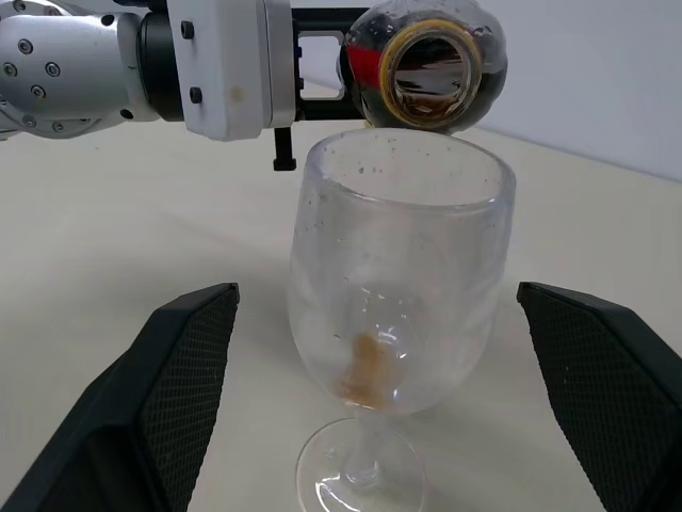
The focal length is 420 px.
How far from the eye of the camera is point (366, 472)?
9.13 inches

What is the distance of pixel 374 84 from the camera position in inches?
6.35

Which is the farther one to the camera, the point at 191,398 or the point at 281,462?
the point at 281,462

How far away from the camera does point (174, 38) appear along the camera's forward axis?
167mm

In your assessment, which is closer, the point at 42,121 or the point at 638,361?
the point at 638,361

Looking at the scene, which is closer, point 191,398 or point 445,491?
point 191,398

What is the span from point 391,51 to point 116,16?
12.8cm

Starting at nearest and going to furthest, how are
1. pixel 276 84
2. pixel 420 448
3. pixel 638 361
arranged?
pixel 638 361
pixel 276 84
pixel 420 448

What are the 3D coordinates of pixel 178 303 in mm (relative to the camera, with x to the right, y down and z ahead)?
(-31, 9, 81)

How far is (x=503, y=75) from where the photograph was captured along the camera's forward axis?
6.28 inches

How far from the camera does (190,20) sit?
0.516 ft

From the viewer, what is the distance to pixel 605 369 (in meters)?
0.072

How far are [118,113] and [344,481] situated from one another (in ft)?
0.735

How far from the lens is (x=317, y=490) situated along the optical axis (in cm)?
22.3

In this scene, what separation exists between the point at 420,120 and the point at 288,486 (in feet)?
0.642

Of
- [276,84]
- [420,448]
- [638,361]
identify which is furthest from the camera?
[420,448]

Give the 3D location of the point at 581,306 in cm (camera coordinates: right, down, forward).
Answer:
(4.7, 0.9, 7.9)

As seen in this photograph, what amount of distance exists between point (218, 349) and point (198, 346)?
1.2cm

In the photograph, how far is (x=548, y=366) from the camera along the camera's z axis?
0.091m

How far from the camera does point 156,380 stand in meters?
0.062

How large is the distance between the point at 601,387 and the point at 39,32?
0.244 metres

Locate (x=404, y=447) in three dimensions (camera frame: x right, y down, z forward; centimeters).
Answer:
(4.0, 11.0, 24.3)
